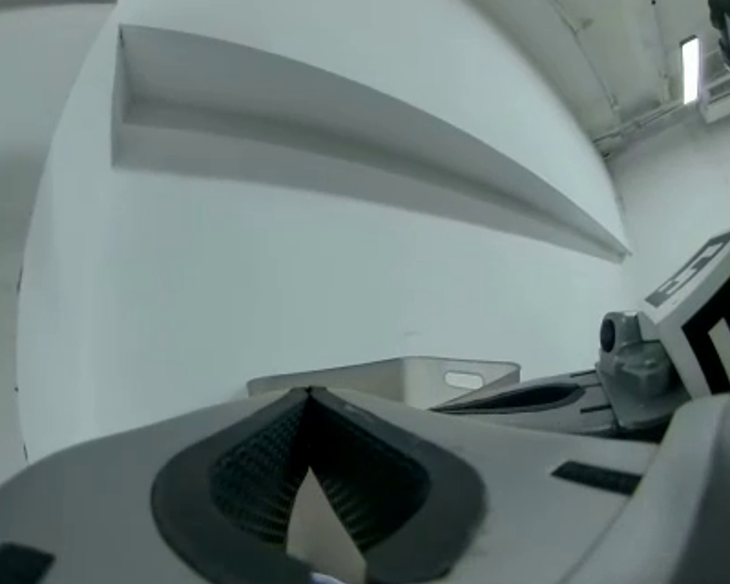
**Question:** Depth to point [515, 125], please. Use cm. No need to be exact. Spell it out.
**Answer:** Eighty-one centimetres

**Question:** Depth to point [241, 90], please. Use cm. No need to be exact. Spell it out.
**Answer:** Thirty-six centimetres

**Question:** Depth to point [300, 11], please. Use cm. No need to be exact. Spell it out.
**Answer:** Thirty-four centimetres

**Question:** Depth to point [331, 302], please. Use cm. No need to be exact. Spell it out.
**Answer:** Fifty centimetres

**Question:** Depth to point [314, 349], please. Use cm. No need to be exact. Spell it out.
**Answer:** Forty-seven centimetres

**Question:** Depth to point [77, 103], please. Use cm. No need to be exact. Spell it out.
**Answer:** Fifteen centimetres

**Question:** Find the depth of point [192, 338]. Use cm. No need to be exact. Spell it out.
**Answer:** Thirty-five centimetres

